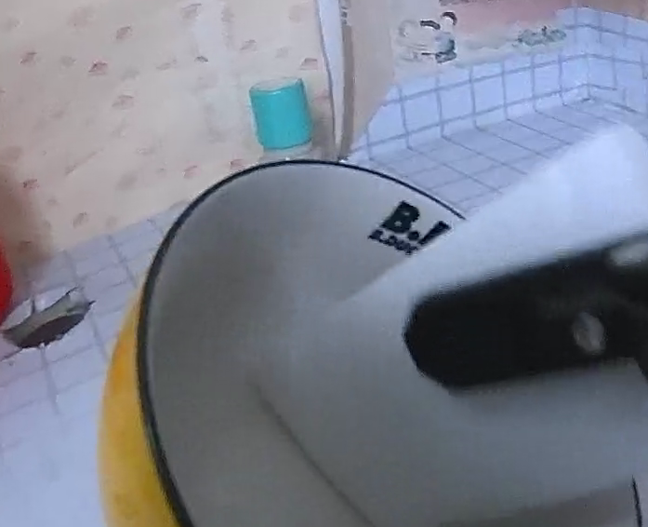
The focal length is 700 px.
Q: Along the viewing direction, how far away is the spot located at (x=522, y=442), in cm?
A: 11.9
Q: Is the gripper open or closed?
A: It can't be clearly told from this view, as the fingertips aren't plainly visible.
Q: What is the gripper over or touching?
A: It reaches into the bowl; contact is unclear
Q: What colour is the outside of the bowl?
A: Yellow
